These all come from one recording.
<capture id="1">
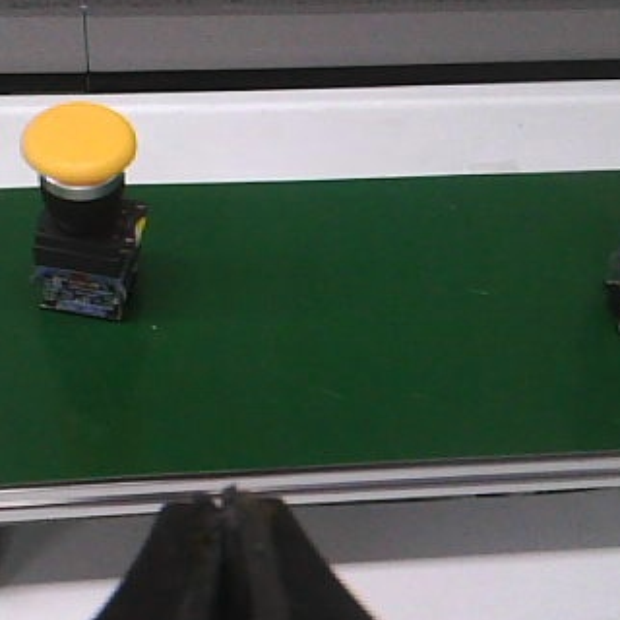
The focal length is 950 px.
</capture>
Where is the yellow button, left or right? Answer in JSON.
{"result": "left"}
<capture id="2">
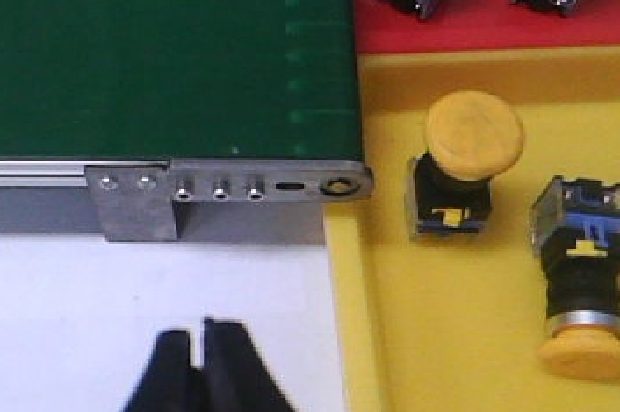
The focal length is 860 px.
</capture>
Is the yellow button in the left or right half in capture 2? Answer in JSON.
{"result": "right"}
